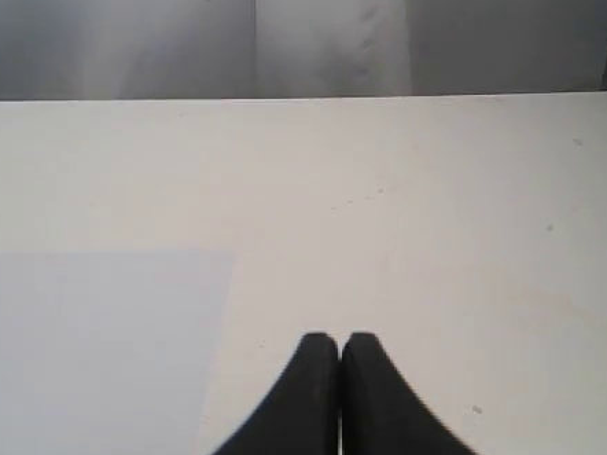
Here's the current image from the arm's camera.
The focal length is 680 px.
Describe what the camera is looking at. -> The camera looks across a mostly bare, off-white surface with a few small marks on it. A pale bluish-grey patch lies on the left, and a grey, slightly shiny background runs along the top. Part of a dark gripper shows at the bottom.
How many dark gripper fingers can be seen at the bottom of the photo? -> There are two dark gripper fingers.
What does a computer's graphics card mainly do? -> It processes and produces the images shown on the screen.
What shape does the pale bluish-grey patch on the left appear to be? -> Roughly rectangular
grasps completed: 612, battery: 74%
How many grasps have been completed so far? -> 612 grasps
The surface at (387, 22) and the spot at (44, 385): distance? In inches, please. Answer in JSON. -> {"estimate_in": 20.4}
